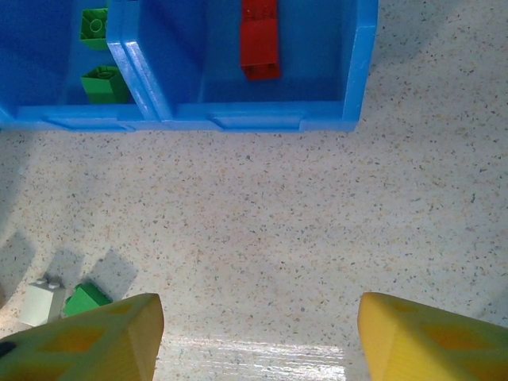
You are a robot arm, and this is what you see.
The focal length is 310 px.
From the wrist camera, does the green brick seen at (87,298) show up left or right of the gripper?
Pretty sure it's left.
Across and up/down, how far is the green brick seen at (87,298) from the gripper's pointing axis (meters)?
Shift 0.163 m to the left and 0.148 m down.
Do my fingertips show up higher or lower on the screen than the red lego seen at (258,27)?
In the image, the fingertips appear lower than the red lego seen at (258,27).
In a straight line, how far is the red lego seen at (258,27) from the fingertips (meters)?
I estimate 0.239 m.
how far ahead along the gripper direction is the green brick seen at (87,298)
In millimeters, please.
That'd be 152 mm.
